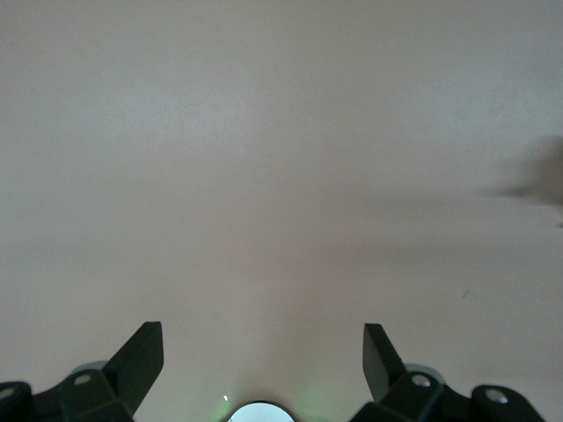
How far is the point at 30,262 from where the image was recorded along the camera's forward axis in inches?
25.87

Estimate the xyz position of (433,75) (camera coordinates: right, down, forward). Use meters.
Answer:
(0.248, -0.233, 0.564)

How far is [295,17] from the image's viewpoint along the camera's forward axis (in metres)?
0.555

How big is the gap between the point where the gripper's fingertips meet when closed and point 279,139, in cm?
47.2

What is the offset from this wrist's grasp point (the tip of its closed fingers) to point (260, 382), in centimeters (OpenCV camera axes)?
(-3.7, 27.9, 52.4)

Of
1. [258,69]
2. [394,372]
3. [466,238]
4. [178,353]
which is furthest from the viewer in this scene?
[178,353]

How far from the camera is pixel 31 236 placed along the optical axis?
25.45 inches

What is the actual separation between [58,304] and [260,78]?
1.927ft

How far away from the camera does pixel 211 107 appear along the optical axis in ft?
1.930

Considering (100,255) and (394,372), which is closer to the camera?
(394,372)

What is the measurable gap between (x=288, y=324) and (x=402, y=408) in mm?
594

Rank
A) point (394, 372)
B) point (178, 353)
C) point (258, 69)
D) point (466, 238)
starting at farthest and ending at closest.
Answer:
point (178, 353) > point (466, 238) > point (258, 69) > point (394, 372)

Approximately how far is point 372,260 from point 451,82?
1.096 ft

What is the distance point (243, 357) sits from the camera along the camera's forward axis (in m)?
0.678

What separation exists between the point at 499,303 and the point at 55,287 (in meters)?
0.855

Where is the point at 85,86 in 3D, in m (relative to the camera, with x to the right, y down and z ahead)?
(-0.346, -0.224, 0.590)

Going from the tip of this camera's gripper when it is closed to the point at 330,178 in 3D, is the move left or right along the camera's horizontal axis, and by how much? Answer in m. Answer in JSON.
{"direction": "right", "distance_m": 0.092}

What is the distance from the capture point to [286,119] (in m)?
0.587

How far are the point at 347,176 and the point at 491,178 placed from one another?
252mm

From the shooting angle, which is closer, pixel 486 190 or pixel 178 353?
pixel 486 190

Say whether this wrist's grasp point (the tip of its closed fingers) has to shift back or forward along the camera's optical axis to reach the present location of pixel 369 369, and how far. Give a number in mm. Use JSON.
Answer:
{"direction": "back", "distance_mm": 23}

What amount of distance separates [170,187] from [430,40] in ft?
1.674

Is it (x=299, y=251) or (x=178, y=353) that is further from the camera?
(x=178, y=353)

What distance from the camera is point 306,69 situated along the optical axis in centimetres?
57.0

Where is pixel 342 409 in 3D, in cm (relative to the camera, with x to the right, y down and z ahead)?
(11.9, 39.8, 69.2)

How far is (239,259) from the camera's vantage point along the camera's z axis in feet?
2.097

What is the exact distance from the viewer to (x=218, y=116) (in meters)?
0.591
